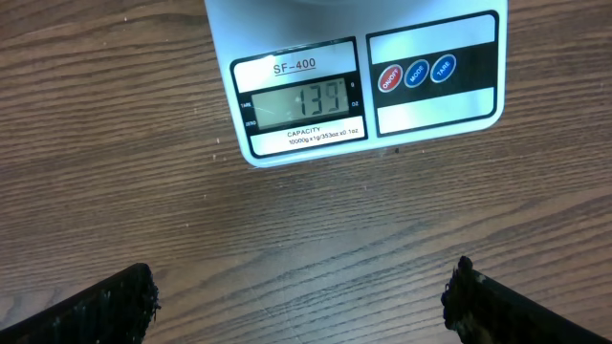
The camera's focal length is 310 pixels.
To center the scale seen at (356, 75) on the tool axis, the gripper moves 0.027m to the right and 0.045m up.
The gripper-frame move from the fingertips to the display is 0.007m to the left, 0.030m up and 0.102m forward.
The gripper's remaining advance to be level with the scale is 0.104m.
